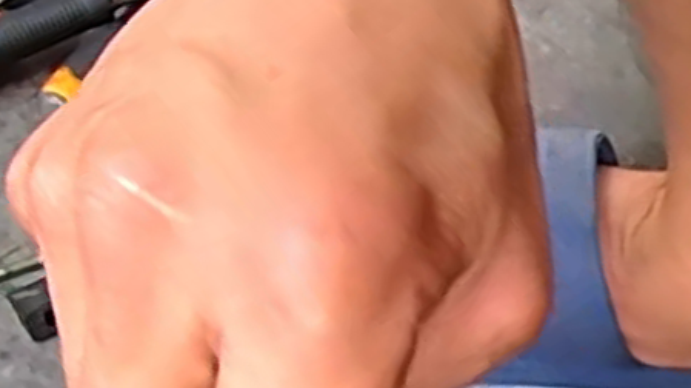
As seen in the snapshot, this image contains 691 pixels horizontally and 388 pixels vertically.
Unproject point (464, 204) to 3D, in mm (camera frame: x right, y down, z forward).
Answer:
(16, 1, 142)

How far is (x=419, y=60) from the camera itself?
0.493 feet

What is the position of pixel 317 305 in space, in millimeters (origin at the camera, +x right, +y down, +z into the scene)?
(-4, 14, 127)

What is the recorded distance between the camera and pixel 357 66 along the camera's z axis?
0.477 feet

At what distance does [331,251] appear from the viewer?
12.6 centimetres

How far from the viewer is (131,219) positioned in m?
0.13

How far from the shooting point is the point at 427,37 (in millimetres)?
155

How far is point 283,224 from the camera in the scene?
0.418 feet

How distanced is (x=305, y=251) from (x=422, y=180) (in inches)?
0.85

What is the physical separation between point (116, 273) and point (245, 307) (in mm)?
20

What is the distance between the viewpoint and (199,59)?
5.94 inches

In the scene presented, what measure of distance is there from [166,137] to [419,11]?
0.05 metres

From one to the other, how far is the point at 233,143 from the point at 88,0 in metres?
0.41

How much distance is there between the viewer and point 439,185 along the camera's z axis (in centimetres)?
14.0

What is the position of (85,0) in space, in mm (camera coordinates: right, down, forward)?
(-137, -102, 522)

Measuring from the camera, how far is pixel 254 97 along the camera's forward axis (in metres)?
0.14

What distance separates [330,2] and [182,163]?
3.8cm
